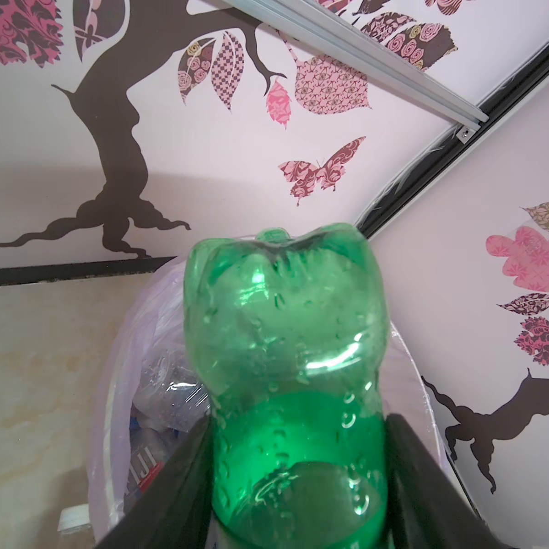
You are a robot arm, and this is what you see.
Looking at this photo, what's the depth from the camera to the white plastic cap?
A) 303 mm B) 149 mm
A

